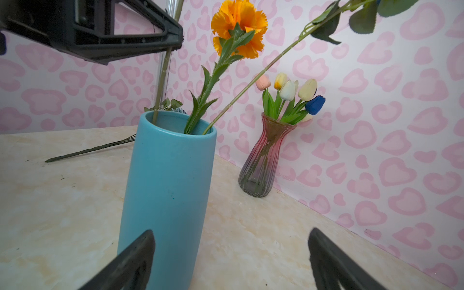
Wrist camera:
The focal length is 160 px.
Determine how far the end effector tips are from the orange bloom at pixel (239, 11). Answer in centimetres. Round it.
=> Looks like 25 cm.
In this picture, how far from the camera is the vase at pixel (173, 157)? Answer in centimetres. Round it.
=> The camera is 13 cm from the vase at pixel (173, 157).
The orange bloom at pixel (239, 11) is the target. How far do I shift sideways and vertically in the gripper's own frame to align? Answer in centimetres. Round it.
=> To center the orange bloom at pixel (239, 11) on the tool axis, the gripper moves 1 cm to the right and 14 cm up.
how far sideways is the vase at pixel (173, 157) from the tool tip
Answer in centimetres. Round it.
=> Maybe 5 cm to the left.
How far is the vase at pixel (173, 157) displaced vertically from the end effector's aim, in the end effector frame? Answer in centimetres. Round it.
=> Go 2 cm up.
